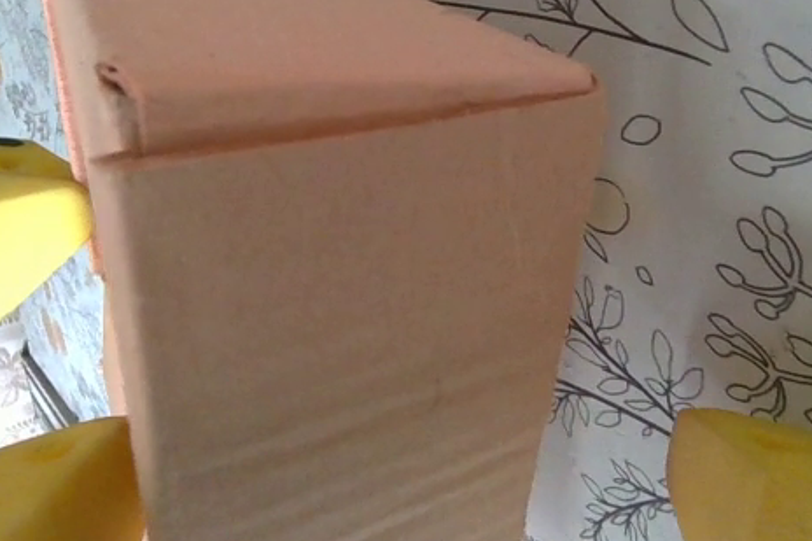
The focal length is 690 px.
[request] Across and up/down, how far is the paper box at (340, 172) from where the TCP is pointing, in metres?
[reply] Left: 0.007 m, then up: 0.047 m.
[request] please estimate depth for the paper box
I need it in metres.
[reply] 0.061 m.
